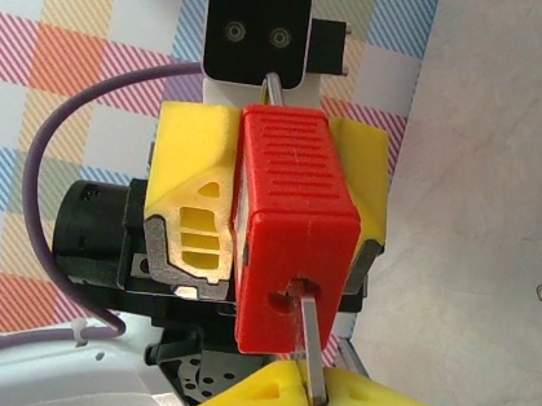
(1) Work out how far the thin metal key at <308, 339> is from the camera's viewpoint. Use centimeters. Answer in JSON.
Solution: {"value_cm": 8.8}
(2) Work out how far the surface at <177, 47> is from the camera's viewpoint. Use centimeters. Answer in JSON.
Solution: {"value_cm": 71.0}
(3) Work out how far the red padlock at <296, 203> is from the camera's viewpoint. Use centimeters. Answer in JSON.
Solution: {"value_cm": 9.1}
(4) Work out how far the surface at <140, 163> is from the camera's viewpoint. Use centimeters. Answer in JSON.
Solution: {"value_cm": 72.7}
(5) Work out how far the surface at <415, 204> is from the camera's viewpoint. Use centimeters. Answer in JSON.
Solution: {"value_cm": 59.6}
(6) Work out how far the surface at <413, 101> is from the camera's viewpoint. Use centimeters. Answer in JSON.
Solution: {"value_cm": 68.3}
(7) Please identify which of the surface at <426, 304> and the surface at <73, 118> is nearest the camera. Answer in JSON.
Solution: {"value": "surface at <426, 304>"}
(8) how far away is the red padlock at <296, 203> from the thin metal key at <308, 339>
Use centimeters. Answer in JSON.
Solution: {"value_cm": 2.4}
